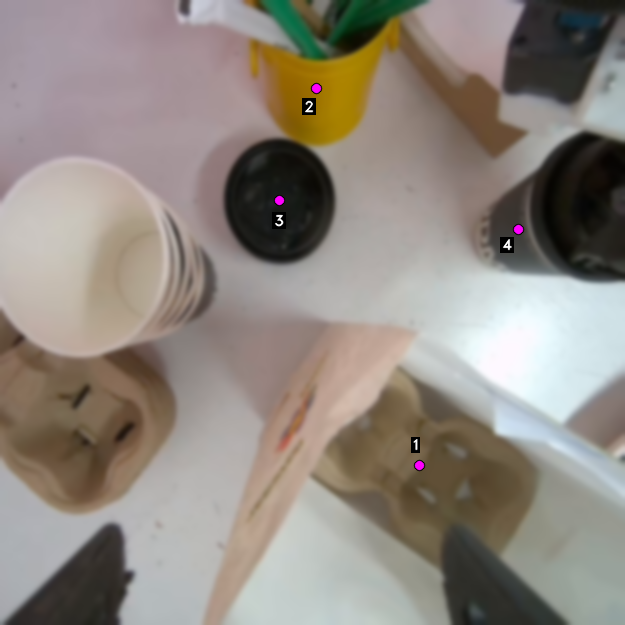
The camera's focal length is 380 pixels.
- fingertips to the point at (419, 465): 271 millimeters.
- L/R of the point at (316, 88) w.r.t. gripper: Right.
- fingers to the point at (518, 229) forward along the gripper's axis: 205 millimeters.
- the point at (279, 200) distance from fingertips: 278 millimeters.
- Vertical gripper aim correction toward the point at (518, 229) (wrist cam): Up.
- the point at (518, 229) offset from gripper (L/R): Right 165 millimeters.
